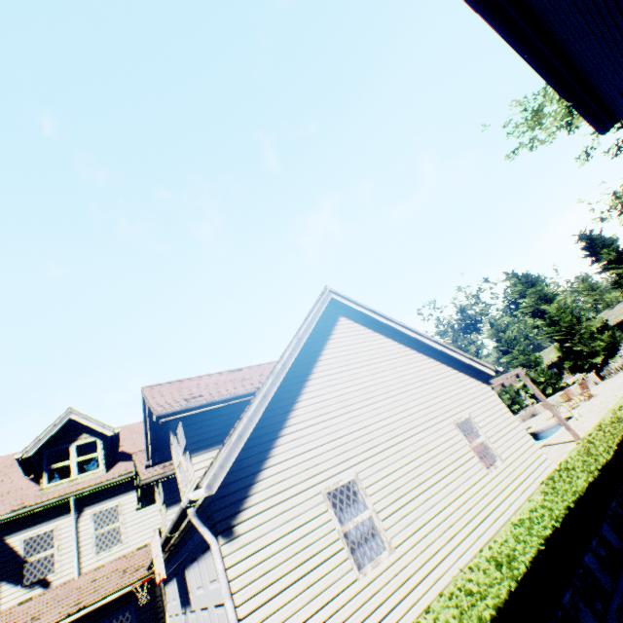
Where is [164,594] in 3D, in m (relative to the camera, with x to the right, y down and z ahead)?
(-5.25, 10.13, 11.16)

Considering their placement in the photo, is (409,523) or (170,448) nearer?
(409,523)

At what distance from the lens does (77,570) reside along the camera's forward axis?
11.0 meters

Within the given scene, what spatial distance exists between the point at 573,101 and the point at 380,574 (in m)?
10.8

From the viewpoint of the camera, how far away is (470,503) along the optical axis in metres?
7.74

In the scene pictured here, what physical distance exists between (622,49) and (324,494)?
342 inches

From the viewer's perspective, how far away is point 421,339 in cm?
1090

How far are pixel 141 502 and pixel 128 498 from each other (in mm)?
1439

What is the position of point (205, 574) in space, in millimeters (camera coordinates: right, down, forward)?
(-2152, 5366, 6348)

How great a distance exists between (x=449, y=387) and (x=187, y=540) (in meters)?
8.60

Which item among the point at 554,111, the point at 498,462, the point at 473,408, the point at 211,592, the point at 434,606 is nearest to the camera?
the point at 434,606

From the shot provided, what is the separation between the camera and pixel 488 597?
4598 millimetres

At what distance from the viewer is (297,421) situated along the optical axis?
7.26 m

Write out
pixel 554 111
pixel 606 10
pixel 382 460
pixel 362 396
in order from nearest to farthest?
pixel 606 10 < pixel 382 460 < pixel 362 396 < pixel 554 111

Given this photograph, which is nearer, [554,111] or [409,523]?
[409,523]

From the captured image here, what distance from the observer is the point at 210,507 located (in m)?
5.54

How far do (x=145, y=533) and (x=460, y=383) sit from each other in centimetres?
1354

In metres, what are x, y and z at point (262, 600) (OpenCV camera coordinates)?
(-0.78, 4.56, 4.93)

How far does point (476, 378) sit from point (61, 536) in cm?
1630

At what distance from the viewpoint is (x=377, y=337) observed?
10594 millimetres

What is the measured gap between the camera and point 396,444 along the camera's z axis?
7992 millimetres

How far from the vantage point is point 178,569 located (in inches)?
343

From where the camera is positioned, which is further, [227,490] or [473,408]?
[473,408]
